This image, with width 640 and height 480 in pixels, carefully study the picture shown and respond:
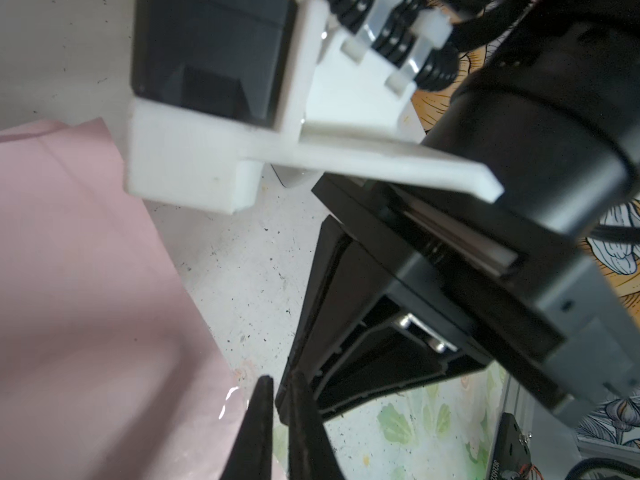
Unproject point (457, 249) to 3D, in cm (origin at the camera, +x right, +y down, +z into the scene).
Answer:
(3.5, 0.2, 8.3)

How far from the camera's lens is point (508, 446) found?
43.3 cm

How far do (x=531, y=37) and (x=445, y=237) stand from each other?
65 mm

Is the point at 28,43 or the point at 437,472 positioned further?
the point at 437,472

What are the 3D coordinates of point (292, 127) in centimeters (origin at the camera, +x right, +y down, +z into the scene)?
(-0.6, -2.3, 6.4)

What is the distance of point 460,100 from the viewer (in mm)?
104

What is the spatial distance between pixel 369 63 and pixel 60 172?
0.317 ft

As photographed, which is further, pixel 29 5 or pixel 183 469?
pixel 29 5

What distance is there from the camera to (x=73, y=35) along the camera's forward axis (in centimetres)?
16.3

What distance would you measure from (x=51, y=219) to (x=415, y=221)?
4.33 inches

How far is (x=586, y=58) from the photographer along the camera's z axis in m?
0.09

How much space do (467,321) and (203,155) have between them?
0.09m

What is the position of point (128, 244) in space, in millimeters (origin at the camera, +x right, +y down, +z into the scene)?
(-65, 1, 96)

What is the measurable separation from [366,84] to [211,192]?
1.98 inches

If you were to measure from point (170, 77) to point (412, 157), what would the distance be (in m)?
0.06

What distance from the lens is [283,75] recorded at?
0.06m

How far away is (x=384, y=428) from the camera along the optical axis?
11.48 inches

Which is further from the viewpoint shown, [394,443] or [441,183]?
[394,443]

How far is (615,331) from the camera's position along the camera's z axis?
76 millimetres

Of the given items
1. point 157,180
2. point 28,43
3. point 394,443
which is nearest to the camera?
point 157,180

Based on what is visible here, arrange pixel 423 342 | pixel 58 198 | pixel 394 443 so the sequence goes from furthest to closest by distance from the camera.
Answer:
pixel 394 443 → pixel 423 342 → pixel 58 198

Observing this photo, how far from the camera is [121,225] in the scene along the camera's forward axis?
0.311ft

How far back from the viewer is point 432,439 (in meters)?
0.34
